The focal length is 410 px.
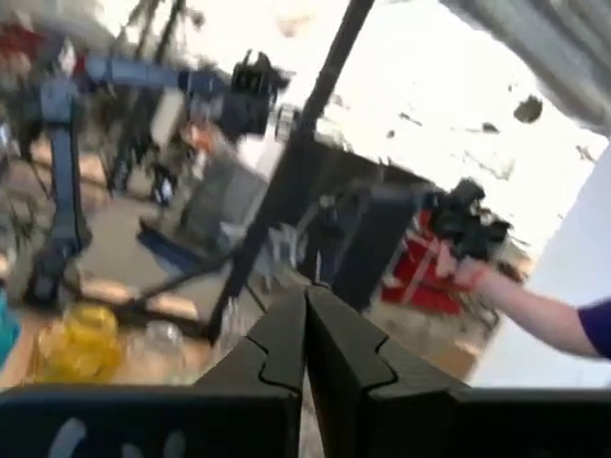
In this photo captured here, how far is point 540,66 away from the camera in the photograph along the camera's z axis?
11.456 feet

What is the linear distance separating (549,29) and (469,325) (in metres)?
2.535

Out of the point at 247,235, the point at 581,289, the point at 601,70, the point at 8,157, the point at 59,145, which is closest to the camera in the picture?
the point at 59,145

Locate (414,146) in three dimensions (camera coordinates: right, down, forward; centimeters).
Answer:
(94.3, -71.9, 370.9)

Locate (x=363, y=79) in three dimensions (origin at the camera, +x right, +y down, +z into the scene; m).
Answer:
(0.489, -1.286, 3.604)

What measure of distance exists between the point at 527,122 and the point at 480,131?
0.379 m

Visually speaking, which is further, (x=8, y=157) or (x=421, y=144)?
(x=421, y=144)

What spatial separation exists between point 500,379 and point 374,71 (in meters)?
2.628

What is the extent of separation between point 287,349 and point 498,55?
13.294 ft

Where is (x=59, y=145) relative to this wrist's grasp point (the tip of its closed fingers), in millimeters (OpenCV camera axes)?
(-440, -169, 588)

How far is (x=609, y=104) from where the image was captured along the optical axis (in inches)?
139.53

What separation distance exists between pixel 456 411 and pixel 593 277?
349.1 cm

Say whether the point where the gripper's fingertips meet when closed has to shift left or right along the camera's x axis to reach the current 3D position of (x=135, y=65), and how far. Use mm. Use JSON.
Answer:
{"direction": "left", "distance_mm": 297}

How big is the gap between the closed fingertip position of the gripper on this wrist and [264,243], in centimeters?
78.2

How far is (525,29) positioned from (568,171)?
46.92 inches

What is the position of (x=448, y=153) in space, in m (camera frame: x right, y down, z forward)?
(1.235, -0.658, 3.704)

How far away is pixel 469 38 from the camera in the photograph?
11.438ft

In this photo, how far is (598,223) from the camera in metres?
3.083

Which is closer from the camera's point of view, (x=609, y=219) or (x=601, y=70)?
(x=609, y=219)

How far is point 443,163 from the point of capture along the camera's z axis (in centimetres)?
372.2

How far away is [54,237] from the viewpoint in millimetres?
716

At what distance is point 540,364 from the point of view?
9.739 feet

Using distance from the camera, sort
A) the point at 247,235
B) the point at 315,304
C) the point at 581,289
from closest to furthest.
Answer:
1. the point at 315,304
2. the point at 247,235
3. the point at 581,289

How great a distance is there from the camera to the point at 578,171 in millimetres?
3559

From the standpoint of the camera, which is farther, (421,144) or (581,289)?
(421,144)

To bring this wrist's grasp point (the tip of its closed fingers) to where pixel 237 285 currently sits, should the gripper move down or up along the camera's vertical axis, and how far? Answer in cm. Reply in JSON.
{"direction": "down", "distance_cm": 10.5}

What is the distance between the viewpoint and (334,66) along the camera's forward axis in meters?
0.810
